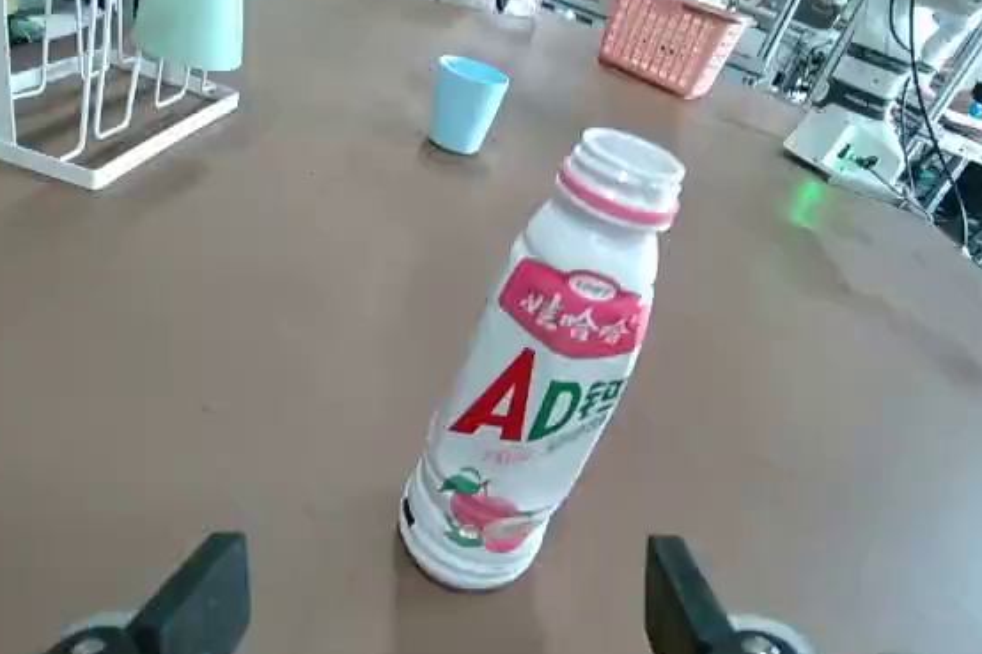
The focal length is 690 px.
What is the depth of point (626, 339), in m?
0.236
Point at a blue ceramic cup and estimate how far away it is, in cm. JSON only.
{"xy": [472, 89], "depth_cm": 69.0}
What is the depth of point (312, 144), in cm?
64.1
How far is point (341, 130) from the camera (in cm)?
69.0
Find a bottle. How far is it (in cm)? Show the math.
Pixel: (518, 426)
Edge pixels: (477, 331), (620, 397)
Size in pixels = √((620 − 477)² + (397 − 331)²) = 157 px
Actual size ≈ 5.8 cm
Distance = focal length × actual size ÷ size in pixels = 690 × 5.8 ÷ 157 = 25.5 cm
